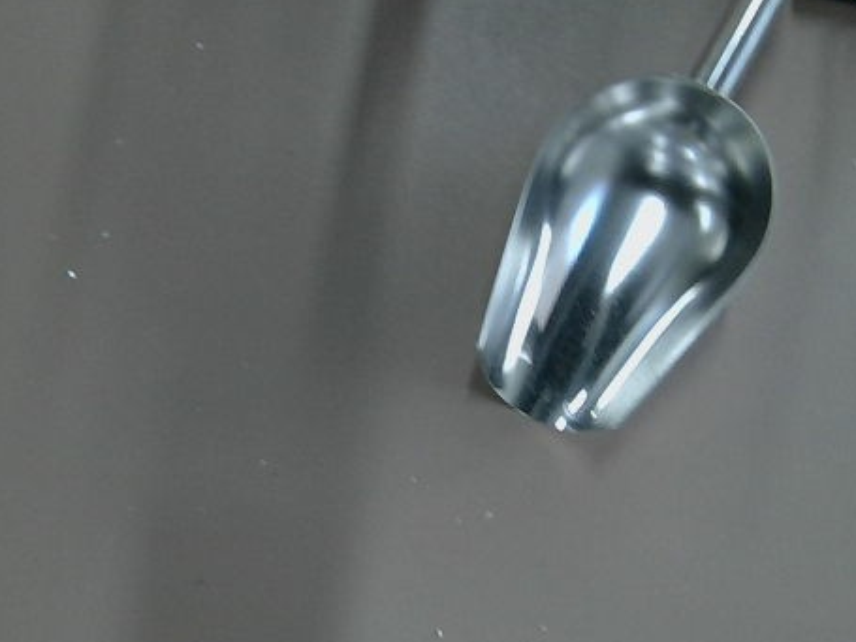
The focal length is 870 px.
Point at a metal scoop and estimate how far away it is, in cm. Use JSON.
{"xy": [642, 215], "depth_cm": 36.2}
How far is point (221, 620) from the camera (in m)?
0.377
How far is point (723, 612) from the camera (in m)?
0.376
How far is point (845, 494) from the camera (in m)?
0.379
